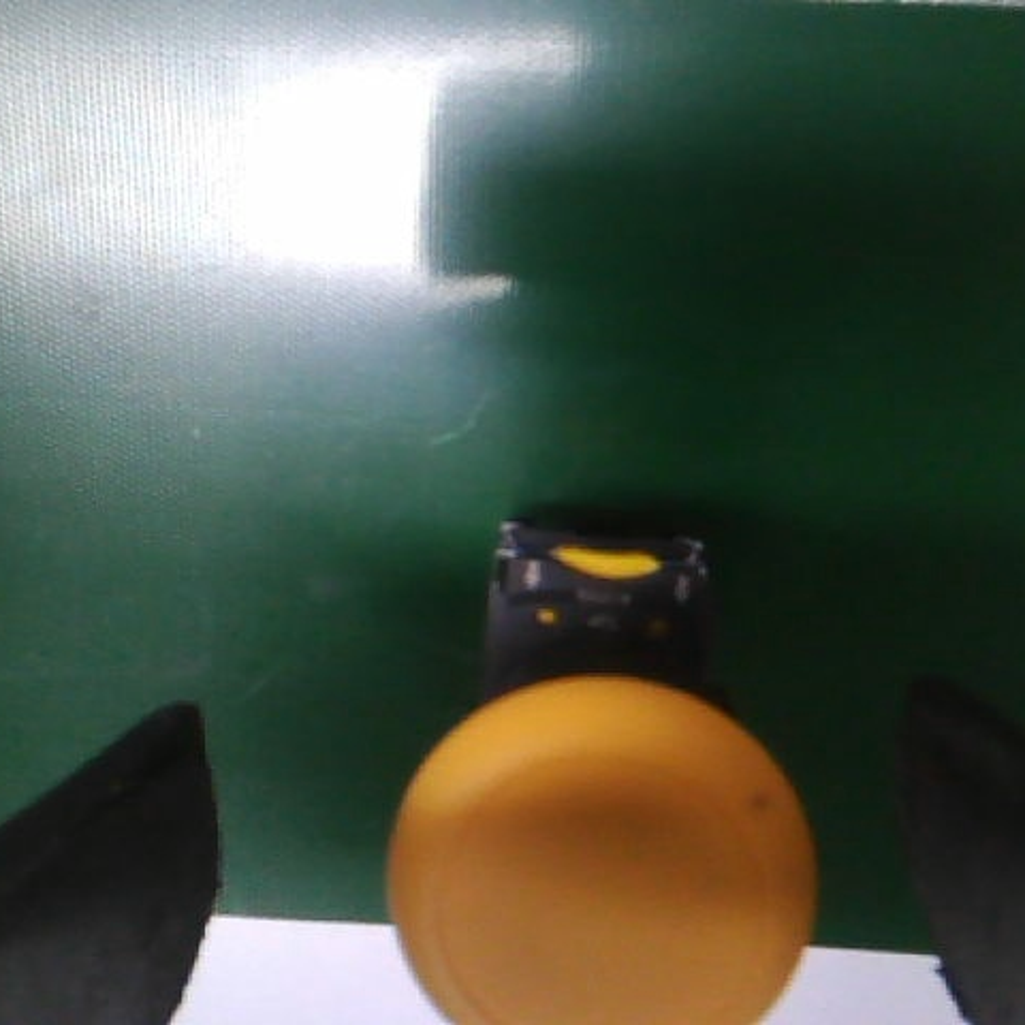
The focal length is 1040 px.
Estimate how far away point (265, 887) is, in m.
0.17
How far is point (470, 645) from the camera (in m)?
0.17
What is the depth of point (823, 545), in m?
0.16
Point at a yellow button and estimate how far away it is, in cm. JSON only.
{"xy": [603, 865], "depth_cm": 9.4}
